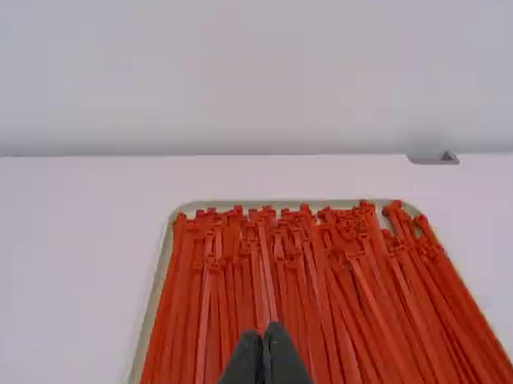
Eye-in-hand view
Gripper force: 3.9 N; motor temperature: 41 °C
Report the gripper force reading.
3.9 N
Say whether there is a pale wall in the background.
Yes, there is.
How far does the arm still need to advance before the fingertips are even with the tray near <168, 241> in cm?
approximately 27.2 cm
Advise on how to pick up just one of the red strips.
Grip a single strip near its raised end and lift slowly so the others don't come with it.
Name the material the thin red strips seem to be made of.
Plastic, it seems.
